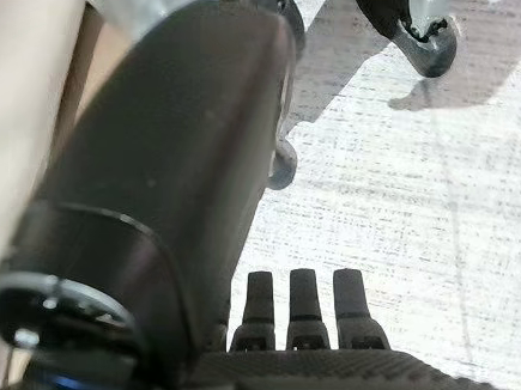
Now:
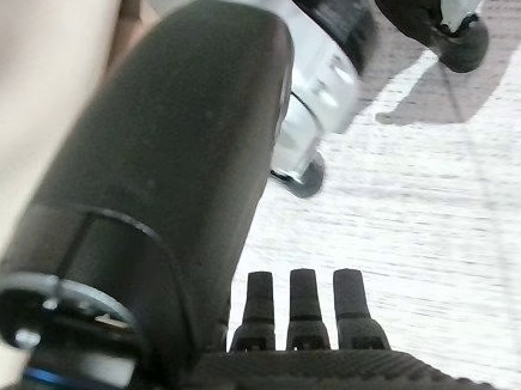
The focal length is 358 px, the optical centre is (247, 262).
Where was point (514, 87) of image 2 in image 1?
[481, 91]
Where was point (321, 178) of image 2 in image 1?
[293, 171]
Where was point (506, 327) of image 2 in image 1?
[453, 320]
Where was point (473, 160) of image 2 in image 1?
[437, 161]
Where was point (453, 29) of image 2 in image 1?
[421, 33]
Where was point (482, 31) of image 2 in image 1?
[450, 37]
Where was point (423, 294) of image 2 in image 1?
[380, 287]
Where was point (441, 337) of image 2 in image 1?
[394, 327]
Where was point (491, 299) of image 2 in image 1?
[442, 294]
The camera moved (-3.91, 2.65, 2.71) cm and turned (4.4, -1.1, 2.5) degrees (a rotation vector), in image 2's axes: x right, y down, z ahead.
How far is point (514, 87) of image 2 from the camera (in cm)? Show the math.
Match in image 1: (481, 91)
Lens distortion: small
Corrected for the turn = (481, 91) rotated by (-4.4, 1.1, -2.5) degrees = (476, 112)
Shift in x = 476 - 514 = -38 px
Pixels from centre = 476 - 247 = 229 px
Depth = (focal length * move right - pixels from centre * move ahead) / shift = (358 * (-3.91) - 229 * 2.71) / (-38) = (-1399.78 - 620.59) / (-38) = -2020.37 / (-38) = 53.2 cm
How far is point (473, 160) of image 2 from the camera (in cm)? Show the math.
Match in image 1: (437, 161)
Lens distortion: small
Corrected for the turn = (437, 161) rotated by (-4.4, 1.1, -2.5) degrees = (438, 181)
Shift in x = 438 - 473 = -35 px
Pixels from centre = 438 - 247 = 191 px
Depth = (focal length * move right - pixels from centre * move ahead) / shift = (358 * (-3.91) - 191 * 2.71) / (-35) = (-1399.78 - 517.61) / (-35) = -1917.39 / (-35) = 54.8 cm
